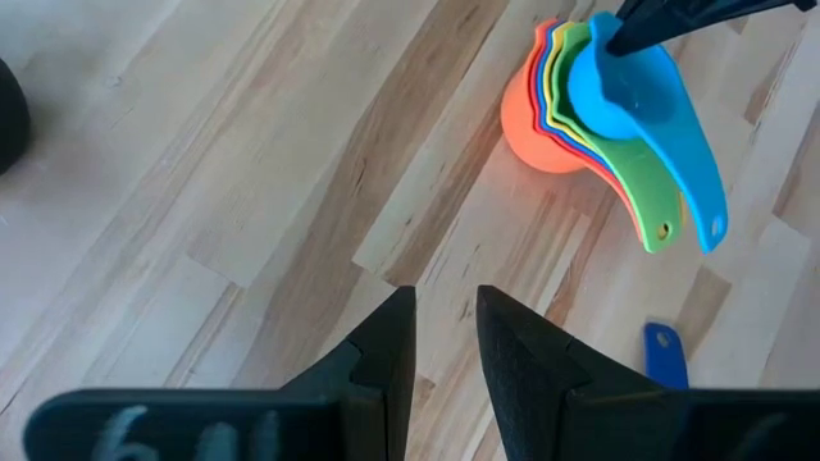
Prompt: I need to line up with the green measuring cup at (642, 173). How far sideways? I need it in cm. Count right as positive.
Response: 12.2

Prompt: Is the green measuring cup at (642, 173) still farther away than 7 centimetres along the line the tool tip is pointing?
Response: Yes

